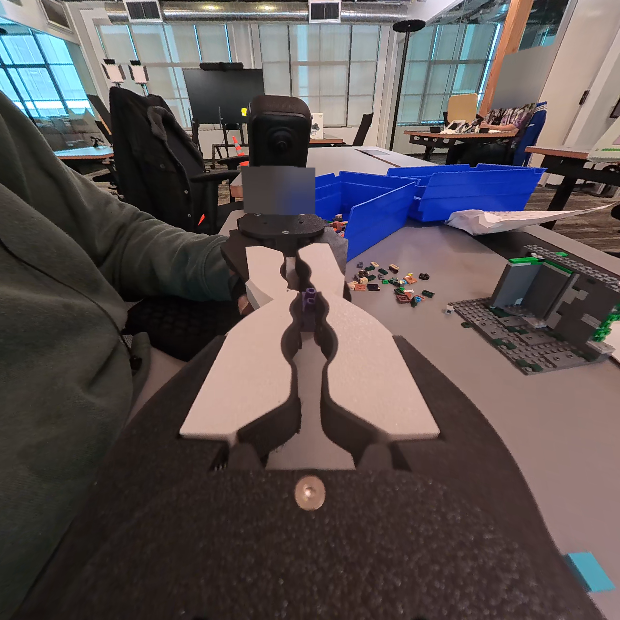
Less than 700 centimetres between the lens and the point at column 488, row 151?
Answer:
Yes
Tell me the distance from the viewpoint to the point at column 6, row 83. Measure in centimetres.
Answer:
425.1 centimetres
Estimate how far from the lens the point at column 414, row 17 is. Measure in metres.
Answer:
4.691 metres
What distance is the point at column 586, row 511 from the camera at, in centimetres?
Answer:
16.9 centimetres
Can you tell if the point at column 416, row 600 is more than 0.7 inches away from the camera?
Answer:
Yes
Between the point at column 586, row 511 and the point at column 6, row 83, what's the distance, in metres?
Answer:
7.605 metres
